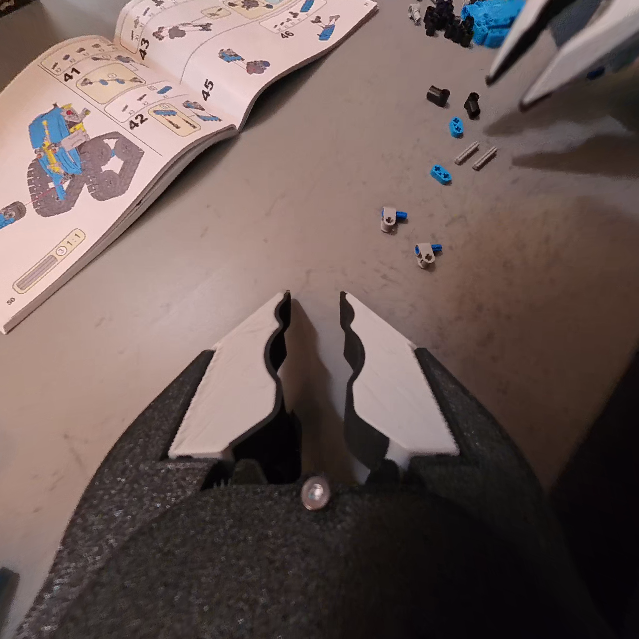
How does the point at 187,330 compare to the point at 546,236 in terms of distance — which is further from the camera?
the point at 546,236

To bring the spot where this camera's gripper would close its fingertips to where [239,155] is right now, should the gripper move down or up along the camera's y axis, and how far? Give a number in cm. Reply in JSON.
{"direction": "up", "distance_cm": 10.0}

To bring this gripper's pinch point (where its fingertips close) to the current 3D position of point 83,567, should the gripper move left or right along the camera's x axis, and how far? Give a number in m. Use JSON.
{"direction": "left", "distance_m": 0.040}

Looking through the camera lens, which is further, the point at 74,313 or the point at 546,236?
the point at 546,236

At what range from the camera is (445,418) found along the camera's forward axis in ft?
0.23

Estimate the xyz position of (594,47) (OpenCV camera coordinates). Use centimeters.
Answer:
(14.4, -14.2, 14.0)

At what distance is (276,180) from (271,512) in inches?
7.36

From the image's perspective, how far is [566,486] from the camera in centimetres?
13.1

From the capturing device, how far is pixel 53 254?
156 mm

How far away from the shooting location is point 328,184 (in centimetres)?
18.3

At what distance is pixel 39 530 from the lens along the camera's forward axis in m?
0.12

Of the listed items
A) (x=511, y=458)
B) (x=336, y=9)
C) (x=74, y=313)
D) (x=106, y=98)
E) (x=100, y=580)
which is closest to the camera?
(x=100, y=580)

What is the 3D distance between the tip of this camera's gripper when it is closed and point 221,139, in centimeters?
13.3

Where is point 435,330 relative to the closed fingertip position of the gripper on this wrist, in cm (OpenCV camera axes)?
(6.8, 2.1, 0.6)

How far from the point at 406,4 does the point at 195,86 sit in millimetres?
208

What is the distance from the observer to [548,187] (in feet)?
0.63

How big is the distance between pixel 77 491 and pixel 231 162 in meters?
0.21

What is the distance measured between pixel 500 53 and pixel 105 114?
0.25 m

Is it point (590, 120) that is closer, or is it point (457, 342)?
point (457, 342)

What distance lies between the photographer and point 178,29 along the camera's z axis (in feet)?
0.64

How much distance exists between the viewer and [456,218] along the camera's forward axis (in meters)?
0.18

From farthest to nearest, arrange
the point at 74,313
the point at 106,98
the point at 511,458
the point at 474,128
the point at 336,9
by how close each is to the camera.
the point at 336,9 → the point at 474,128 → the point at 106,98 → the point at 74,313 → the point at 511,458

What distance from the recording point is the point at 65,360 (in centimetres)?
14.4

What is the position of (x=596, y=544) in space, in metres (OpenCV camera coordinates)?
(0.121, 0.098, 0.117)

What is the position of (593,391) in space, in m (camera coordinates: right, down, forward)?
(0.155, 0.041, 0.152)

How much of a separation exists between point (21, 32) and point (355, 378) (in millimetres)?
364

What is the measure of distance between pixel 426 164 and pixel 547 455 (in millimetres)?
195
